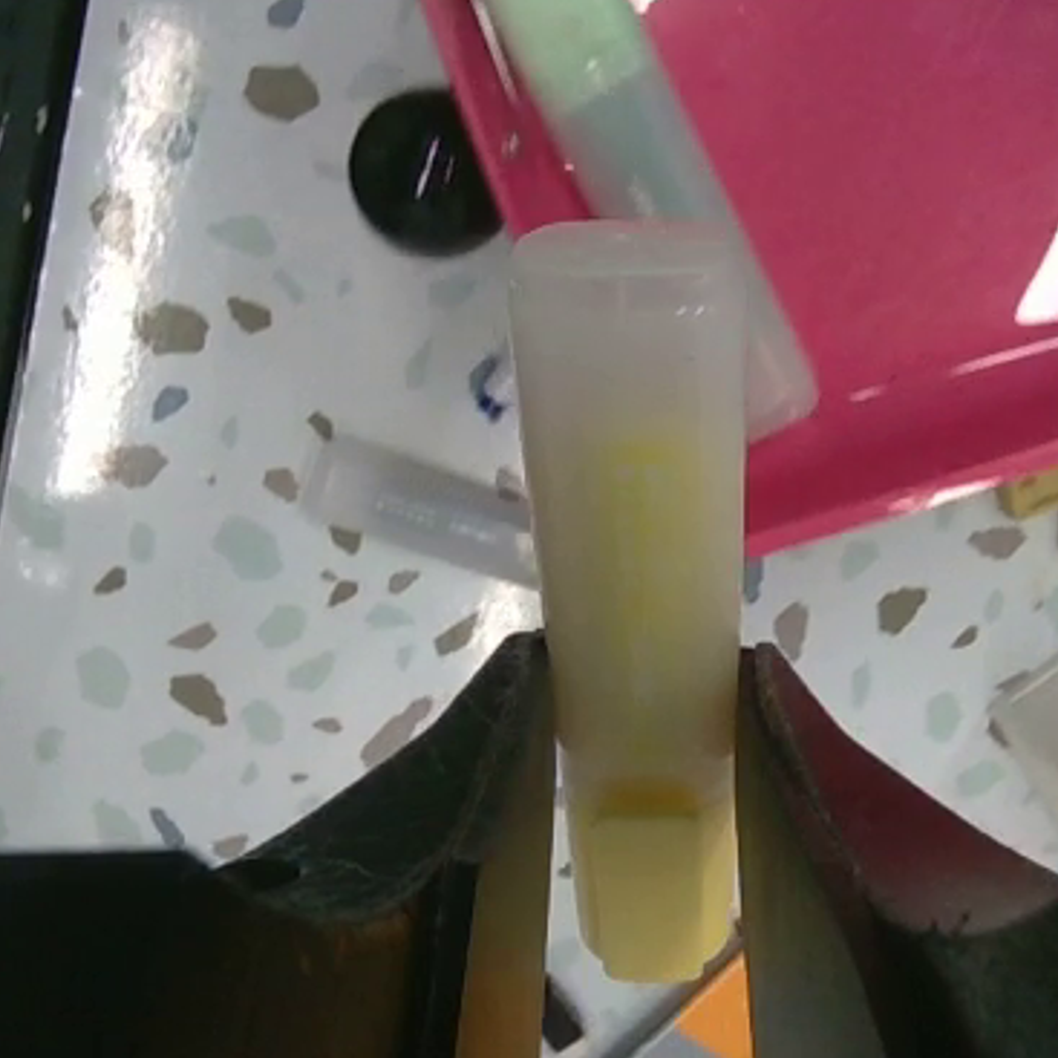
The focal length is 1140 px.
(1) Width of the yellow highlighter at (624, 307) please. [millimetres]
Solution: ~21 mm
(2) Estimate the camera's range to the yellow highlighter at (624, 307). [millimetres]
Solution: ~107 mm
